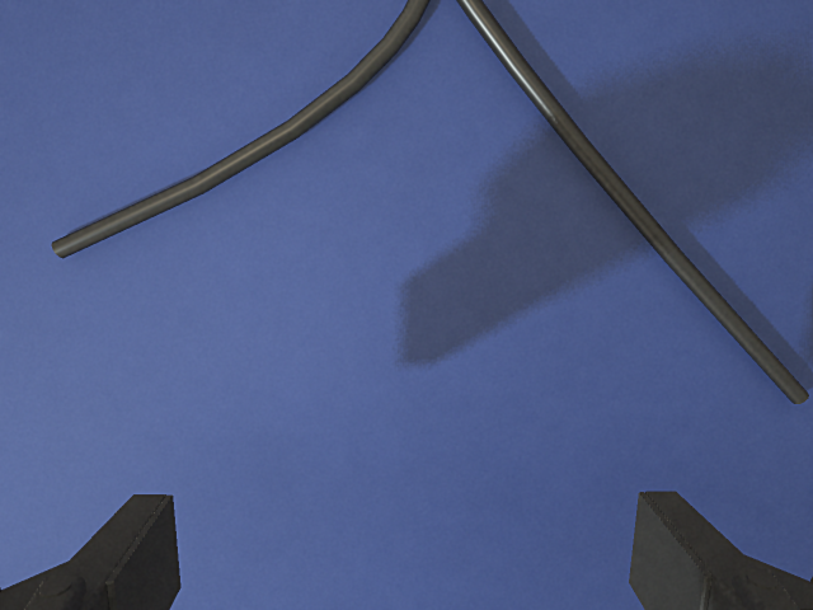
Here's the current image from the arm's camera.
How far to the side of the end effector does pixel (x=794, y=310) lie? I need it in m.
right: 0.12
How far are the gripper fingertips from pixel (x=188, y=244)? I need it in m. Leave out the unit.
0.10
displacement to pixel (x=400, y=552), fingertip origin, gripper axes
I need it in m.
left: 0.00, down: 0.04 and forward: 0.05
